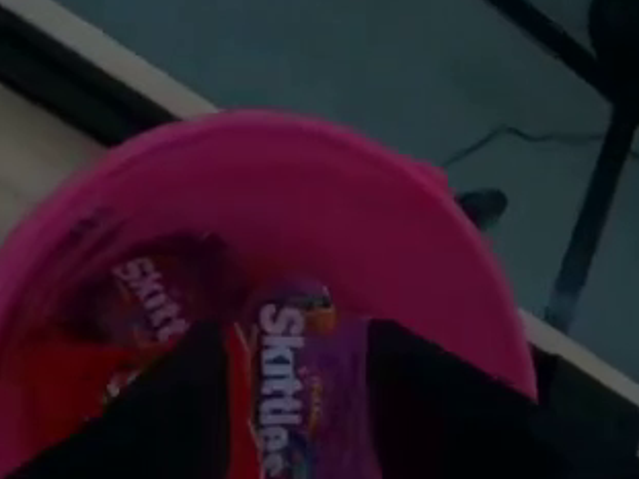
As far as I can tell, the surface at x=559, y=340 is 331 mm from the camera.
The surface at x=403, y=299 lies at roughly 204 mm from the camera.
Of the two, the surface at x=547, y=175 and the surface at x=518, y=352, the farther is the surface at x=547, y=175.
From where the picture was taken, the surface at x=389, y=99 is about 1379 mm away.
